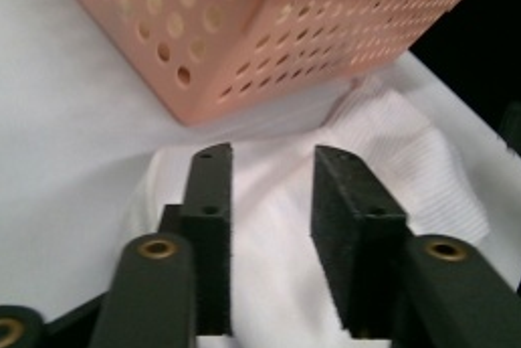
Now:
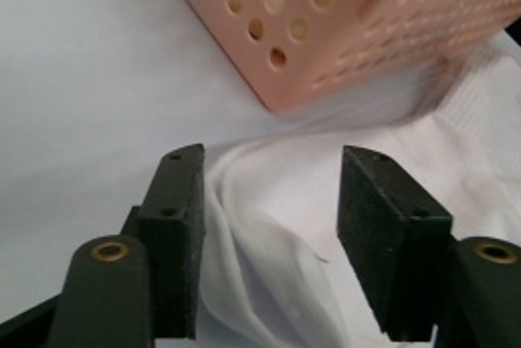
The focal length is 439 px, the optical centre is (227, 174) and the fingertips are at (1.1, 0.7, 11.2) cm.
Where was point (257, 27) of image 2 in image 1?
[164, 50]
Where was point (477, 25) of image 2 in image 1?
[374, 45]
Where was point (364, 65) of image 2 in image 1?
[267, 80]
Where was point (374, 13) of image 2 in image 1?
[255, 31]
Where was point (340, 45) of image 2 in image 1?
[234, 61]
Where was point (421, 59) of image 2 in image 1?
[329, 76]
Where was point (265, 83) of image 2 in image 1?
[175, 99]
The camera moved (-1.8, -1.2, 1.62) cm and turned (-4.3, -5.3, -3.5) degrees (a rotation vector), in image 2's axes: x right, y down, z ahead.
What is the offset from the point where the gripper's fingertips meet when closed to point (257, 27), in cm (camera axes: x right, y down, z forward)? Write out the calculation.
In image 1: (164, 50)
Lens distortion: small
With the camera's turn undone = (164, 50) rotated by (4.3, 5.3, 3.5) degrees = (213, 12)
Shift in x = 213 - 257 = -44 px
Pixels from centre = 213 - 227 = -14 px
Depth = (focal length * move right - pixels from centre * move ahead) / shift = (439 * (-1.8) - (-14) * 1.62) / (-44) = (-790.2 - (-22.68)) / (-44) = -767.52 / (-44) = 17.4 cm
Right of the camera = (x - centre x) * depth / focal length = (257 - 227) * 17.4 / 439 = 1.2 cm
Down from the camera = (y - centre y) * depth / focal length = (27 - 174) * 17.4 / 439 = -5.8 cm
From the fingertips = (right, down, depth) - fingertips = (1.2, -5.8, 17.4) - (1.1, 0.7, 11.2) = (0.1, -6.5, 6.2) cm
Is that point where the fingertips would close? no
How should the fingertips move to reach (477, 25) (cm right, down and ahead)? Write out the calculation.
In image 1: (374, 45)
Lens distortion: small
With the camera's turn undone = (374, 45) rotated by (4.3, 5.3, 3.5) degrees = (434, 14)
Shift in x = 434 - 477 = -43 px
Pixels from centre = 434 - 227 = 207 px
Depth = (focal length * move right - pixels from centre * move ahead) / shift = (439 * (-1.8) - 207 * 1.62) / (-43) = (-790.2 - 335.34) / (-43) = -1125.54 / (-43) = 26.2 cm
Right of the camera ~ 15.1 cm
Down from the camera ~ -9.0 cm
From the fingertips = (right, down, depth) - fingertips = (15.1, -9.0, 26.2) - (1.1, 0.7, 11.2) = (14.0, -9.7, 15.0) cm
Is that point where the fingertips would close? no
